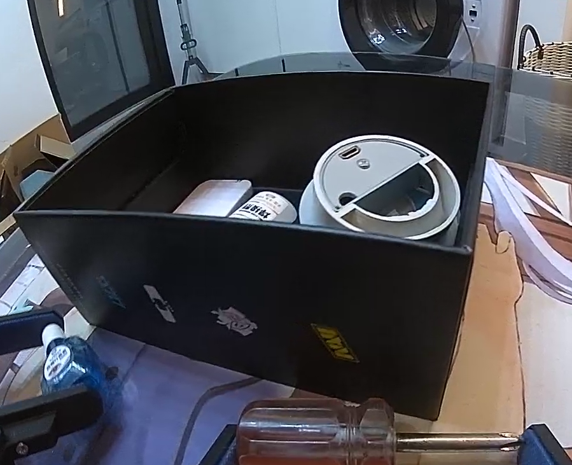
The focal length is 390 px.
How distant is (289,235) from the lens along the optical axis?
0.272ft

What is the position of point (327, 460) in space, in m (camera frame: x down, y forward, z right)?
(0.058, 0.088, 0.009)

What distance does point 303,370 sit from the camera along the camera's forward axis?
0.120 meters

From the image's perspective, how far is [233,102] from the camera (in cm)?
20.7

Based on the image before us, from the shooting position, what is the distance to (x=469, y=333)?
13.3 cm

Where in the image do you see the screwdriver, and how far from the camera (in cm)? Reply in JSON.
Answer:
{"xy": [341, 449], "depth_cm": 8.7}

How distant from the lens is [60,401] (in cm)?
11.8

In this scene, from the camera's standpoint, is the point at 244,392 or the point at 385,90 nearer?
the point at 244,392

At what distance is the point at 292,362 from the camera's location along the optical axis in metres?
0.119

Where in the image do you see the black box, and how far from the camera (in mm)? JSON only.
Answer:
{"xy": [267, 298], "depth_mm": 101}

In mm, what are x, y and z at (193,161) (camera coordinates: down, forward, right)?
(-46, 240, -59)

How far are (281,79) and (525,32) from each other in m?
0.756

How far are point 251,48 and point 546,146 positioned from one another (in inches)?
71.02

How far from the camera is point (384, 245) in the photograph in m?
0.073

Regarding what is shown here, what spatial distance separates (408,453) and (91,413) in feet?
0.394

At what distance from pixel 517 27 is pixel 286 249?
110.5 centimetres

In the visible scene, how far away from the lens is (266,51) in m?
1.742

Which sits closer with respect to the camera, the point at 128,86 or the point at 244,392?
the point at 244,392

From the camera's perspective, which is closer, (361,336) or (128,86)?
(361,336)
